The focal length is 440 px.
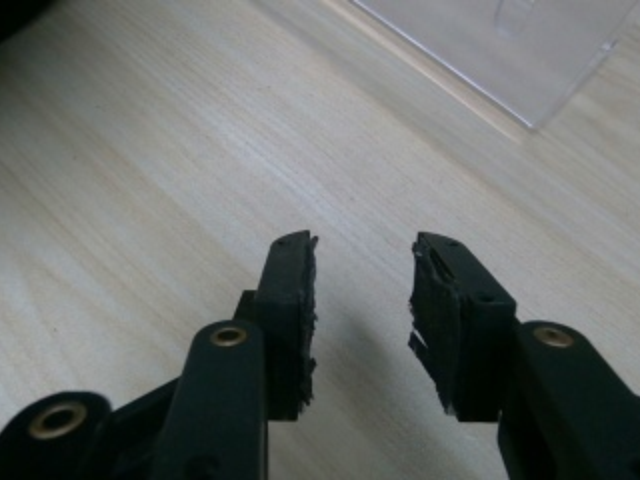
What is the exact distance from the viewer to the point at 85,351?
4.89 inches

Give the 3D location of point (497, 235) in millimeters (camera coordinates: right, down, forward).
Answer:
(61, -2, 148)

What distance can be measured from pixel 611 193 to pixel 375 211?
0.296 ft

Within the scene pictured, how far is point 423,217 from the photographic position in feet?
0.488

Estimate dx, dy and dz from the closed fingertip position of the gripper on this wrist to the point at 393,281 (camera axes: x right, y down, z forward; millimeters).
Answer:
(13, 7, 27)

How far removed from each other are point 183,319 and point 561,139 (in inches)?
6.03

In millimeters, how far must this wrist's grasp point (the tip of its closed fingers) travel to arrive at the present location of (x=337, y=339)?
30

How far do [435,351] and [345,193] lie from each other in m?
0.076

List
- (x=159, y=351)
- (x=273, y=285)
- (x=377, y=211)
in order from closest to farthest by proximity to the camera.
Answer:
1. (x=273, y=285)
2. (x=159, y=351)
3. (x=377, y=211)

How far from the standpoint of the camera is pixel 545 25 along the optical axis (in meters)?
0.146

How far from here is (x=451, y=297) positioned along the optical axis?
0.077 meters

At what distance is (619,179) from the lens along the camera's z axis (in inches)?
6.38

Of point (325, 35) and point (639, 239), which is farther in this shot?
point (325, 35)

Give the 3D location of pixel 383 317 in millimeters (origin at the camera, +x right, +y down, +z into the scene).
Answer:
(20, 24, 134)

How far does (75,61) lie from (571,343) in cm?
18.4

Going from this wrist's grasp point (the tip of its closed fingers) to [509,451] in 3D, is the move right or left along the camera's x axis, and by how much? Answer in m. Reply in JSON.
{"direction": "right", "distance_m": 0.020}

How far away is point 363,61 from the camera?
17.5cm

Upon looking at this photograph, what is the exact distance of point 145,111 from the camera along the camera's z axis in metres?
0.157

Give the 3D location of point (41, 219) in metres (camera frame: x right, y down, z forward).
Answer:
(-0.088, -0.007, 0.138)

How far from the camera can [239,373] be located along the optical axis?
6.0 cm

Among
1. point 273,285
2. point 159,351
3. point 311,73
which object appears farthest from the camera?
point 311,73

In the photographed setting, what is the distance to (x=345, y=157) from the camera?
156 mm

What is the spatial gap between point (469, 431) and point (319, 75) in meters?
0.135

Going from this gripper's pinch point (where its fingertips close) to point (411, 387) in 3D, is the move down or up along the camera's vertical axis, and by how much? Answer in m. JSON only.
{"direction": "down", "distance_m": 0.037}

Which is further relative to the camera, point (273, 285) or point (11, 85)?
point (11, 85)

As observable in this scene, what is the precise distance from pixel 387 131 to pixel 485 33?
0.173 feet

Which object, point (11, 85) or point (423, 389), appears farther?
point (11, 85)
